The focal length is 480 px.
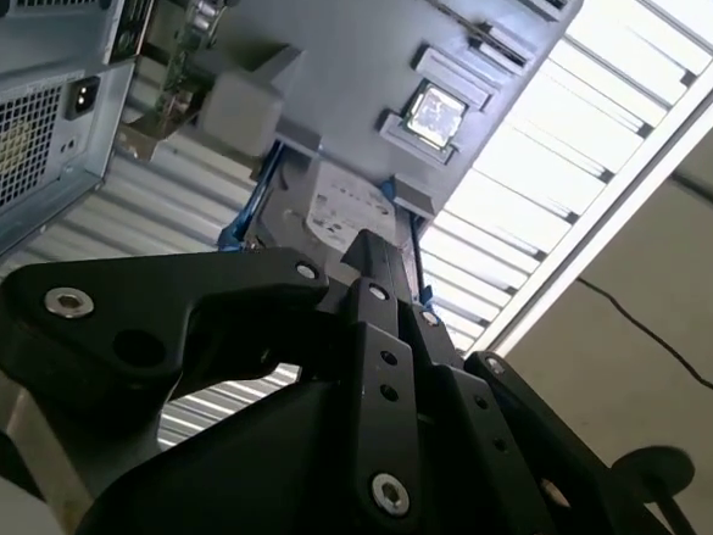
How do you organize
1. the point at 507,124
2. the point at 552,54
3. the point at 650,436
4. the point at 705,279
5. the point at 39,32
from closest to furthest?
the point at 39,32
the point at 552,54
the point at 507,124
the point at 705,279
the point at 650,436

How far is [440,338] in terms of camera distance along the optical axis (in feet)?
0.39

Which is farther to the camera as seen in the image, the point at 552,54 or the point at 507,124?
the point at 507,124

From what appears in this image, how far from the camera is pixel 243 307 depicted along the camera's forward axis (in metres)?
0.10

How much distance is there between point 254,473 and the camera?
6.5 centimetres

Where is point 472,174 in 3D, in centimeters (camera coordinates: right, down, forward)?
(8.8, -7.0, 36.6)

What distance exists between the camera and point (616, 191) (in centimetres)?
37.2

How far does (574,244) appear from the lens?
39.6 cm

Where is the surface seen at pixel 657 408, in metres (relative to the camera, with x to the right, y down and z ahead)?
(1.024, 0.481, 1.615)

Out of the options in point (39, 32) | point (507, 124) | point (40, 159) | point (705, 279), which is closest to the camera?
point (39, 32)

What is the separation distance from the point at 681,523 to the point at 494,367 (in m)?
2.09

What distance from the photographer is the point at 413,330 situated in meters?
0.12

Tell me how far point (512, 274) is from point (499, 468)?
35.6 centimetres

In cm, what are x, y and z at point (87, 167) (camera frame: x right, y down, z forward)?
(-19.7, -7.3, 35.2)

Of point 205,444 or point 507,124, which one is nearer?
point 205,444

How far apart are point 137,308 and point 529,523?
6.6 cm

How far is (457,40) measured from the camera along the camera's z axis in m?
0.31

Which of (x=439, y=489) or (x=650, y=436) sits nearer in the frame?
(x=439, y=489)

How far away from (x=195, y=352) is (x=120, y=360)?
2.6cm

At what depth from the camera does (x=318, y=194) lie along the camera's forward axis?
29.5 centimetres

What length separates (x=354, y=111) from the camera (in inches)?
13.17

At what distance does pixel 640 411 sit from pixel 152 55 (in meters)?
1.82

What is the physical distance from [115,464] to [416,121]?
30.2 centimetres
